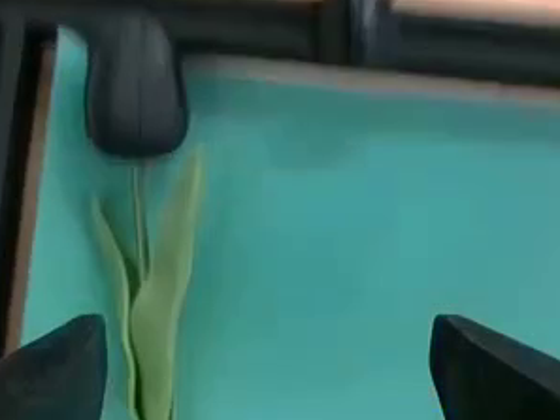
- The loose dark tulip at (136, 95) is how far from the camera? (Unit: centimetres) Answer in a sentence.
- The depth is 19.2cm.
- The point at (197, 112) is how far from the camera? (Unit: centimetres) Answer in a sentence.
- The depth is 21.6cm.
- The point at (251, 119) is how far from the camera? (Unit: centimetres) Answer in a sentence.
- The depth is 21.8cm.
